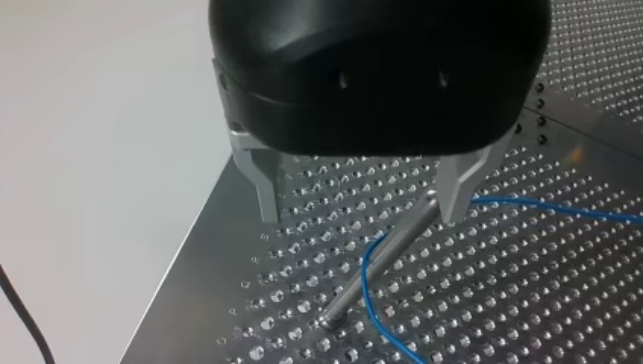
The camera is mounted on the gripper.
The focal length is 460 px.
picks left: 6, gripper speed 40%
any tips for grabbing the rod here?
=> Close the fingers squarely across its round body and keep the cable out of the grip.
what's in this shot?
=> A black gripper with two grey fingers is above a metal surface covered in holes, with a metal rod and a blue cable below it.
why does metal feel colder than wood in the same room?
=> Metal conducts heat away from your skin faster than wood does.
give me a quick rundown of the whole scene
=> The gripper fills the top of the view with its two fingers pointing down and open. Under it is a shiny metal surface full of holes, with a metal rod and a blue cable running past it. To the left is a plain pale area with a dark cable near the edge.
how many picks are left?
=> There are 6 picks left.
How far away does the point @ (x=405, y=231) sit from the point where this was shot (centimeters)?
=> 21.4 centimetres
